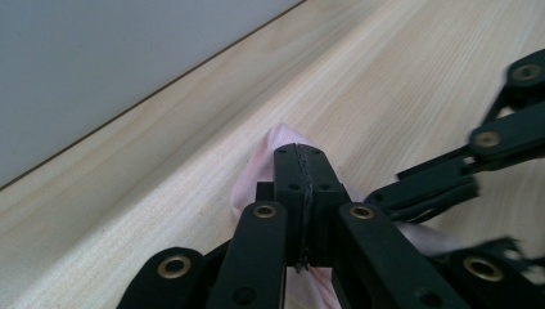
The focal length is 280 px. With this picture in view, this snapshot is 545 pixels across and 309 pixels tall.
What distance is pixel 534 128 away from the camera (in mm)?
78

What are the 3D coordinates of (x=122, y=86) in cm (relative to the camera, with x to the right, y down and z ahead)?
(-6.9, -3.1, 12.7)

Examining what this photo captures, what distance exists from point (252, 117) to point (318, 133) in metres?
0.04

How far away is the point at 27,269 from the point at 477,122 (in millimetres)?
243

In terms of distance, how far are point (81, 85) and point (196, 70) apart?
0.208 ft

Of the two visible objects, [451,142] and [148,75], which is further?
[451,142]

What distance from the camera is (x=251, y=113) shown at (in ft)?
0.50

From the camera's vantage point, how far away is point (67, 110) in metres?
0.11

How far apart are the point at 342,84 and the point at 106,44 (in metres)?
0.13

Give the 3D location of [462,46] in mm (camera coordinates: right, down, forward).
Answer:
(144, -82, 211)

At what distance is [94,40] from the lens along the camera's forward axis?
0.335ft

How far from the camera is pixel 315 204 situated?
0.07 m

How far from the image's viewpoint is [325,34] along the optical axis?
0.19m

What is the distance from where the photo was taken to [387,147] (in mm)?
157

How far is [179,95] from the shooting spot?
151 millimetres

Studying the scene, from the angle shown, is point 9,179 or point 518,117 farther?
point 9,179

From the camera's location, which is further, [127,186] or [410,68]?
[410,68]
